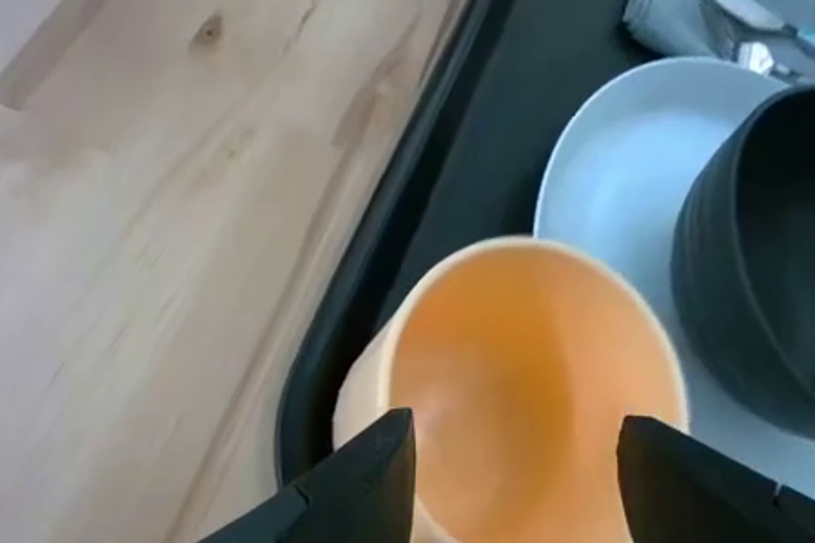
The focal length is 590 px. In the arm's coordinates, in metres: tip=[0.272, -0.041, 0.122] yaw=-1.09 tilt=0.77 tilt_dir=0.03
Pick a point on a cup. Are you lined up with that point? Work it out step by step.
Cup: at (521, 353)
Spot straight below the gripper: (365, 483)
Error right in the picture ~ 0.044 m
Error up in the picture ~ 0.044 m
Picture right, in the arm's axes = (cos(yaw), sin(yaw)) = (cos(-1.09), sin(-1.09)) = (0.462, -0.887)
Picture up, in the arm's axes = (-sin(yaw), cos(yaw)) = (0.887, 0.462)
Move = error right * picture right + error up * picture up = 0.044 * (0.462, -0.887) + 0.044 * (0.887, 0.462) = (0.059, -0.019) m
Goal = tip + move = (0.272, -0.041) + (0.059, -0.019) = (0.331, -0.060) m
Length of the move = sqrt(0.059**2 + (-0.019)**2) = 0.062 m
Lined up (within 0.02 m)? 0.062 >= 0.02, so no
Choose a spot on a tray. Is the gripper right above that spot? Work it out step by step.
Tray: at (538, 51)
Spot straight below the gripper: (365, 483)
Error right in the picture ~ 0.073 m
Error up in the picture ~ 0.214 m
Picture right, in the arm's axes = (cos(yaw), sin(yaw)) = (cos(-1.09), sin(-1.09)) = (0.462, -0.887)
Picture up, in the arm's axes = (-sin(yaw), cos(yaw)) = (0.887, 0.462)
Move = error right * picture right + error up * picture up = 0.073 * (0.462, -0.887) + 0.214 * (0.887, 0.462) = (0.224, 0.034) m
Goal = tip + move = (0.272, -0.041) + (0.224, 0.034) = (0.496, -0.007) m
Length of the move = sqrt(0.224**2 + 0.034**2) = 0.227 m
Lined up (within 0.02 m)? 0.227 >= 0.02, so no
